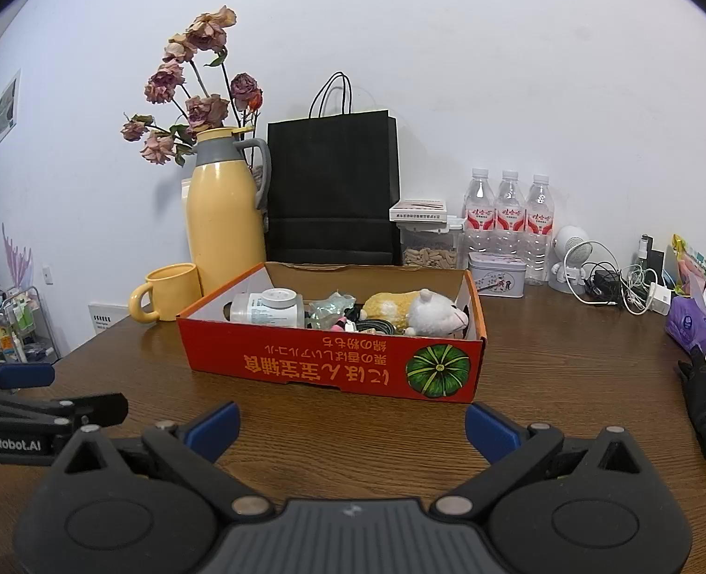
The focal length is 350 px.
<question>distance the spot at x=464, y=361 and the spot at x=300, y=415
(in cm)</question>
<answer>15.9</answer>
<question>distance from camera to the red box seen at x=335, y=364, in cm?</question>
<answer>32.5</answer>
<question>The spot at x=395, y=389 vs the spot at x=145, y=563: how much deeper into the scene is the first, in cm?</question>
<answer>28.8</answer>
<question>distance camera the spot at x=464, y=361
(in cm)</question>
<answer>29.2</answer>
<question>What is the depth value of the spot at x=303, y=415, in cm?</question>
<answer>30.5</answer>
<question>How far does the spot at x=300, y=415 lie from the point of view of this shot, in cm?</question>
<answer>30.5</answer>
<question>distance camera the spot at x=207, y=346
(in cm)</question>
<answer>35.7</answer>
<question>depth from camera for the spot at x=82, y=307
(in cm)</question>
<answer>114.2</answer>
